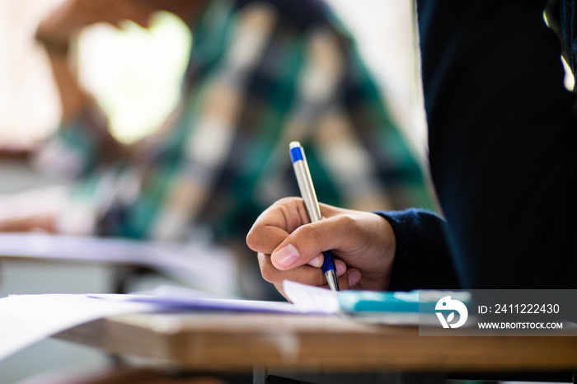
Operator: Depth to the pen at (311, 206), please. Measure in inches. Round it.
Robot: Roughly 27 inches from the viewpoint.
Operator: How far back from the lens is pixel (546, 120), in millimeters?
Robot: Its depth is about 557 millimeters.
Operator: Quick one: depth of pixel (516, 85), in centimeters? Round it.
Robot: The camera is 56 centimeters from pixel (516, 85).
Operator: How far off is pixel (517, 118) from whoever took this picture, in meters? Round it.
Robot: I'd say 0.56 meters.
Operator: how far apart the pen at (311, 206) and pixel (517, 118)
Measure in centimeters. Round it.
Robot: Somewhere around 20 centimeters.
